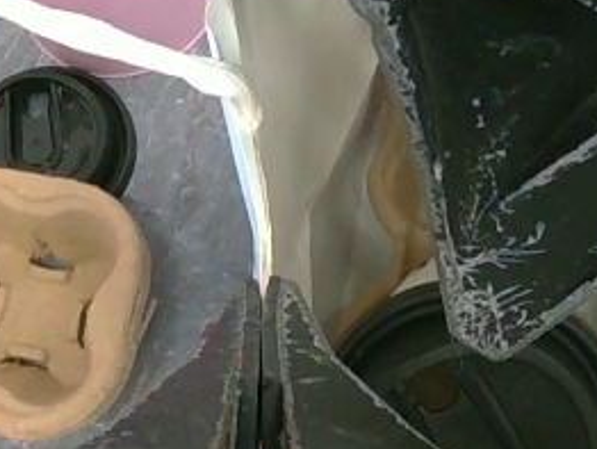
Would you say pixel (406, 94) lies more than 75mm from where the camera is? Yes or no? yes
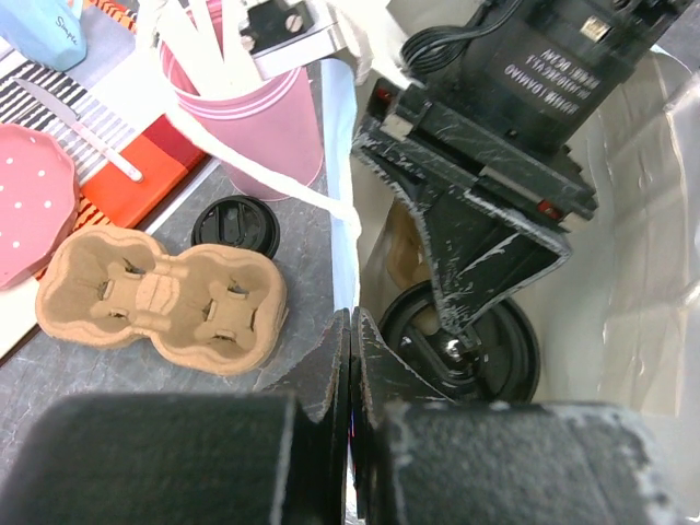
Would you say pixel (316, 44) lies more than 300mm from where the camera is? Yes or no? no
